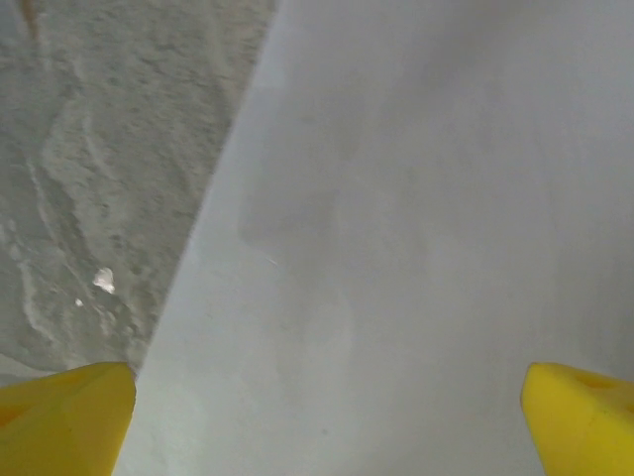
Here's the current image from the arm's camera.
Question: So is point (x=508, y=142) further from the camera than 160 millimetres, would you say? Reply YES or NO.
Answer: NO

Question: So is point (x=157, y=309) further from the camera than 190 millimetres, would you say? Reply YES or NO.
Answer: NO

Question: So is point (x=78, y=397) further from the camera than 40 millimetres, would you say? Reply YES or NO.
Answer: YES

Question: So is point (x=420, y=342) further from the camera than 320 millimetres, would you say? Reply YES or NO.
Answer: NO

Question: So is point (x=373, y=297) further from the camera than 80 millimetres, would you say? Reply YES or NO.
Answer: YES

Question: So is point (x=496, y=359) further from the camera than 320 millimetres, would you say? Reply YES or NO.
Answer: NO

